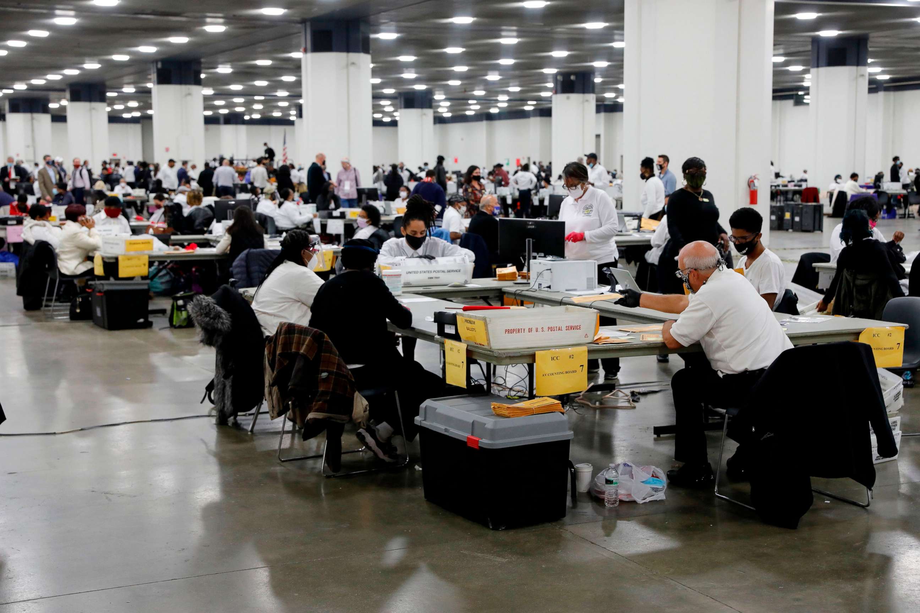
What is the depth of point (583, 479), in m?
4.44
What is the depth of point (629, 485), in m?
4.35
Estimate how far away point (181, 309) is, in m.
9.56
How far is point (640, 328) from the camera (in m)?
4.78
